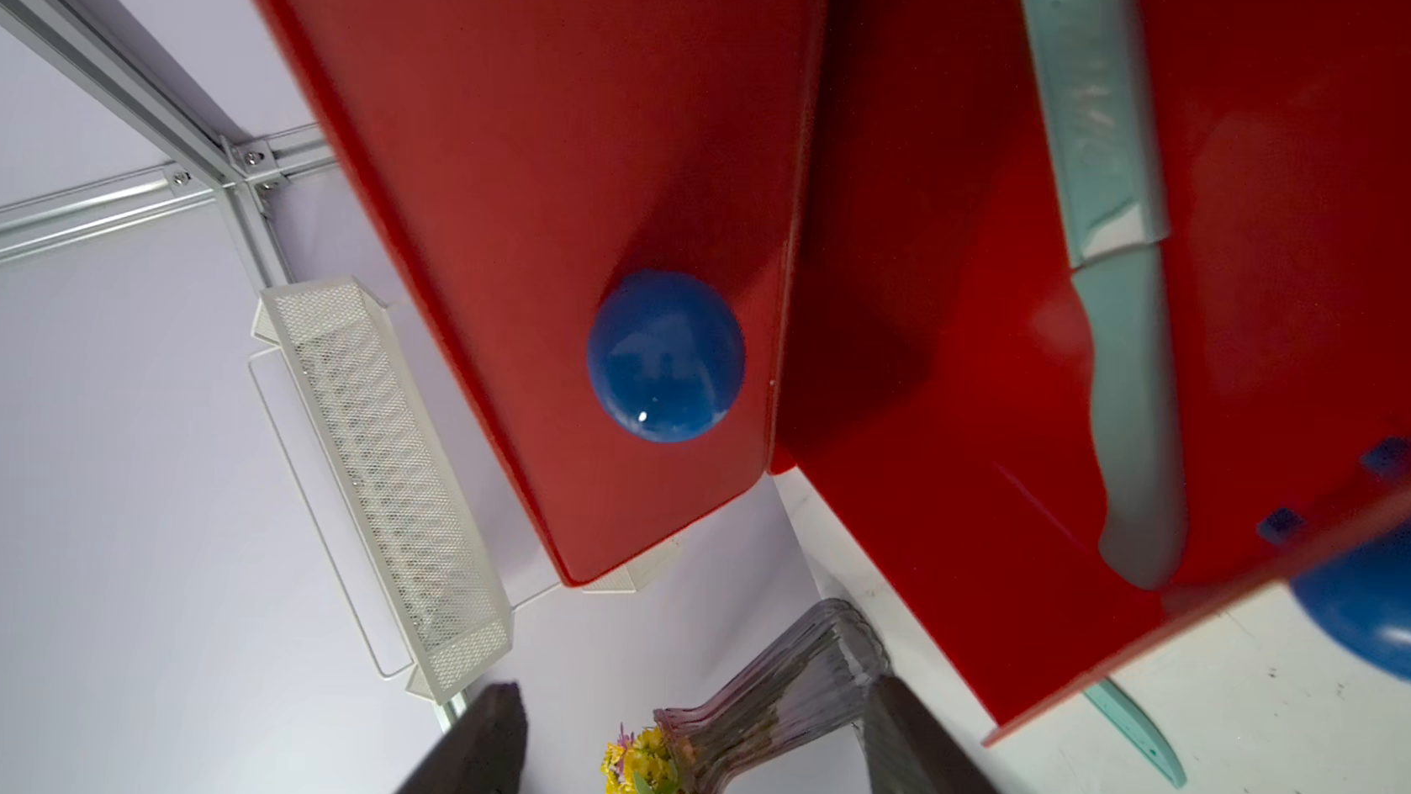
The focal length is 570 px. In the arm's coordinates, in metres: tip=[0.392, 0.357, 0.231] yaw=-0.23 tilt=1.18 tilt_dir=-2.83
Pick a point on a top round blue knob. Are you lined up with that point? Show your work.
Top round blue knob: pixel (664, 339)
Where the gripper would land if lowered straight down: (1209, 415)
Offset right in the image ≈ -0.051 m
Offset up in the image ≈ 0.027 m
Image right, in the arm's axes = (cos(yaw), sin(yaw)) = (cos(-0.23), sin(-0.23)) = (0.974, -0.228)
Image up, in the arm's axes = (-sin(yaw), cos(yaw)) = (0.228, 0.974)
Move = offset right · image right + offset up · image up = -0.051 · (0.974, -0.228) + 0.027 · (0.228, 0.974) = (-0.044, 0.038) m
Goal = tip + move = (0.392, 0.357) + (-0.044, 0.038) = (0.348, 0.395) m
Distance to move = √((-0.044)² + 0.038²) = 0.058 m
Lined up (within 0.02 m)? 0.058 ≥ 0.02, so no
